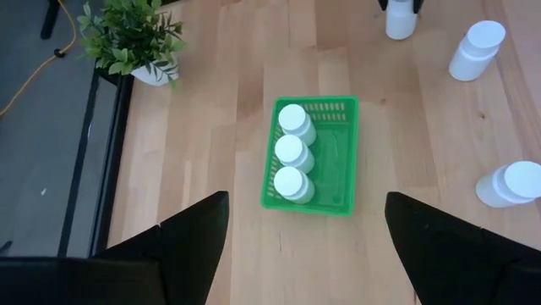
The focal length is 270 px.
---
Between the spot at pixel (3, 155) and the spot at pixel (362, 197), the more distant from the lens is the spot at pixel (3, 155).
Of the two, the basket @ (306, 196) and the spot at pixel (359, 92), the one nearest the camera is the basket @ (306, 196).
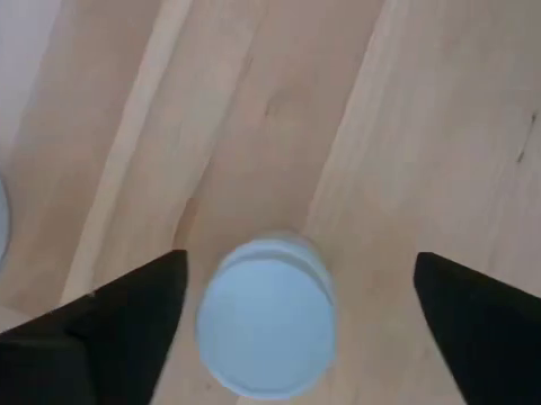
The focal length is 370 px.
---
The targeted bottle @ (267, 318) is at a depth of 8.8 centimetres.
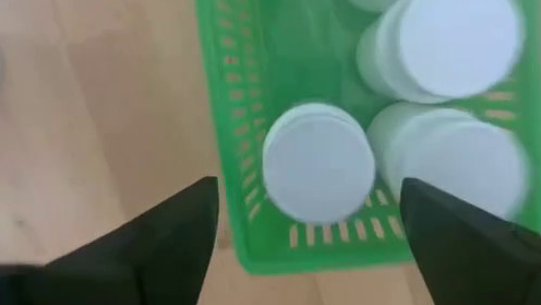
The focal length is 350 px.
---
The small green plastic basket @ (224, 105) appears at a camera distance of 12.5 centimetres.
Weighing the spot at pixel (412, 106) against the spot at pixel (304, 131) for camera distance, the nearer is the spot at pixel (304, 131).
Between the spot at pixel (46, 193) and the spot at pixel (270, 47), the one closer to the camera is the spot at pixel (270, 47).
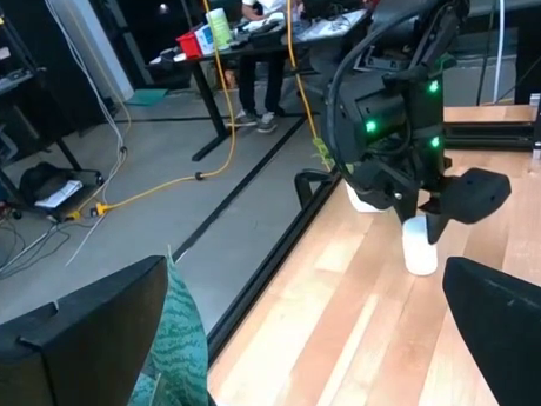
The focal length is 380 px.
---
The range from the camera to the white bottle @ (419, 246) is 49.6 centimetres.
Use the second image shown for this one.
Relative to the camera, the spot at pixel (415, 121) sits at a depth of 15.6 centimetres.
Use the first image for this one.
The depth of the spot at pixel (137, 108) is 55.1 centimetres.
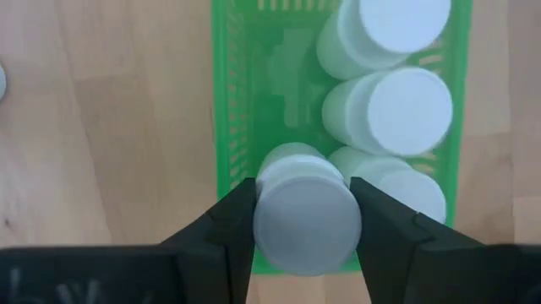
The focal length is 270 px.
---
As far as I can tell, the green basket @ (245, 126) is 17.4 centimetres from the camera.
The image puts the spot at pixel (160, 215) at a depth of 18.7 centimetres.
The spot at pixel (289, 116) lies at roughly 18.0 centimetres from the camera.
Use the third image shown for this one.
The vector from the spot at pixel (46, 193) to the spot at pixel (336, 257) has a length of 17.3 centimetres.
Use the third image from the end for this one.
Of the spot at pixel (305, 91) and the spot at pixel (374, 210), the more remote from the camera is the spot at pixel (305, 91).
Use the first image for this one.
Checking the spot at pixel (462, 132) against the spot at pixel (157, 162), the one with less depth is the spot at pixel (462, 132).
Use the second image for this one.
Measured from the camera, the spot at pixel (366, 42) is 15.7 centimetres away.
